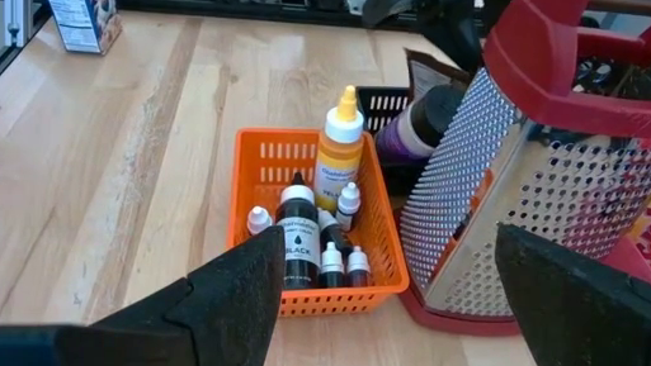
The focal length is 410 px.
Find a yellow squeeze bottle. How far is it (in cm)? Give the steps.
Pixel: (340, 136)
Endpoints: (317, 146), (360, 151)
Span in pixels = sqrt((360 - 317)**2 + (151 - 146)**2) = 43 px
Actual span ~ 3.3 cm
Depth = focal length * actual span / span in pixels = 410 * 3.3 / 43 = 31.5 cm
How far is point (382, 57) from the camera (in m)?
0.567
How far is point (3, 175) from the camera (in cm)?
33.7
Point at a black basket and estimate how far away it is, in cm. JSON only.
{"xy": [382, 100], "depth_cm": 41.7}
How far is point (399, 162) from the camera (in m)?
0.342
